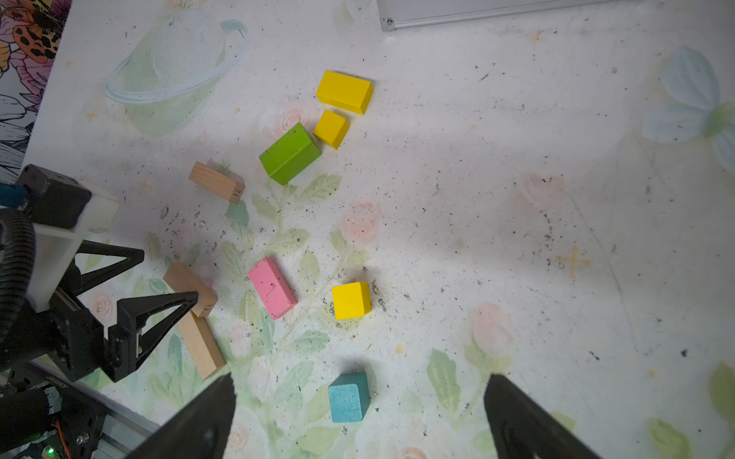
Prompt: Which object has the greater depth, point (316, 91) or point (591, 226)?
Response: The more distant is point (316, 91).

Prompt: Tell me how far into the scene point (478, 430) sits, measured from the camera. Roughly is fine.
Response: 23 centimetres or so.

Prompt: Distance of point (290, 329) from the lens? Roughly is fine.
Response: The depth is 29 centimetres.

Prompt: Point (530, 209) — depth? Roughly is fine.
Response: Looks like 24 centimetres.

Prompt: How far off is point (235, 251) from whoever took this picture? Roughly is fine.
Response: Around 32 centimetres.

